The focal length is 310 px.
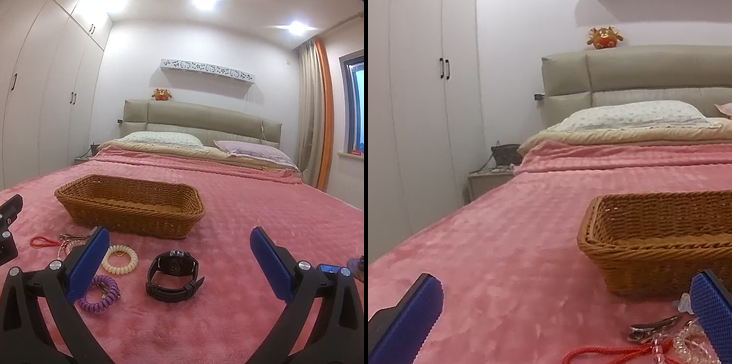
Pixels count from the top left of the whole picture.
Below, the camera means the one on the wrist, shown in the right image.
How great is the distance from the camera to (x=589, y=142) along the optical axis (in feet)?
4.121

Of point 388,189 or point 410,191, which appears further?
point 410,191

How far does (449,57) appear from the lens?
1728 mm

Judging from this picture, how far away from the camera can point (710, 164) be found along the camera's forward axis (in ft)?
3.113

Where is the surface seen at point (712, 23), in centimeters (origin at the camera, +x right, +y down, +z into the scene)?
(108.1, -109.0, 168.5)

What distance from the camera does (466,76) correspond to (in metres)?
1.941

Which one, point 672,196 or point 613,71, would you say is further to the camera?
point 613,71

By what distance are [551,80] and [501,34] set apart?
59.6 cm

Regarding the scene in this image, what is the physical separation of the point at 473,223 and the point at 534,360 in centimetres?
39.2

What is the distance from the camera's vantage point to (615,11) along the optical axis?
6.006ft

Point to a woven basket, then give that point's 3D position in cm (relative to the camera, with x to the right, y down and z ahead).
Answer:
[711, 254], at (13.3, 6.0, 22.7)

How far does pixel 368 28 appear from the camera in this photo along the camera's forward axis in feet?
3.516

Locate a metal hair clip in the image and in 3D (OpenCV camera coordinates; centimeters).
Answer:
[655, 327], at (8.6, 11.9, 22.3)

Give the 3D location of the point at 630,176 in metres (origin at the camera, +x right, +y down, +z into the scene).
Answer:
(0.231, -0.014, 0.869)

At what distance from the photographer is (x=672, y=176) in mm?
812

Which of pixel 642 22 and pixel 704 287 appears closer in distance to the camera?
pixel 704 287

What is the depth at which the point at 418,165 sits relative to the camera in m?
1.463

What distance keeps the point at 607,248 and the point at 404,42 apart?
1527 mm

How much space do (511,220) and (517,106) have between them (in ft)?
5.460
